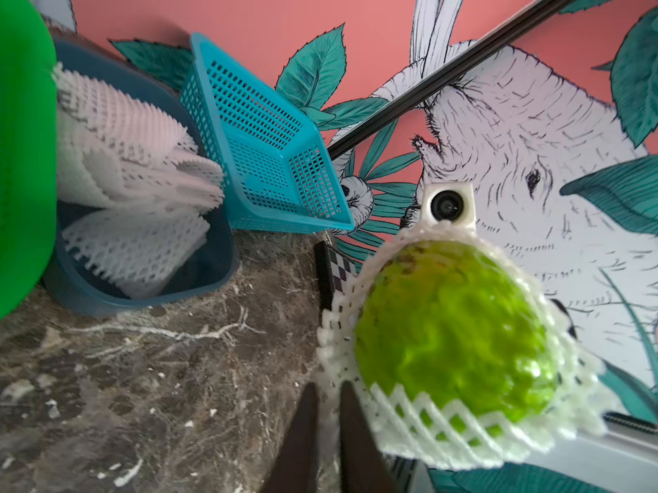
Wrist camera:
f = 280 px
closest between the surface at (235, 323) and the surface at (411, 151): the surface at (235, 323)
the surface at (373, 47) z-depth: 56.3 centimetres
the surface at (360, 122) depth from viewpoint: 78.0 centimetres
measured distance the surface at (267, 123) to the surface at (373, 47): 26.5 centimetres
the surface at (267, 123) z-depth: 55.6 centimetres
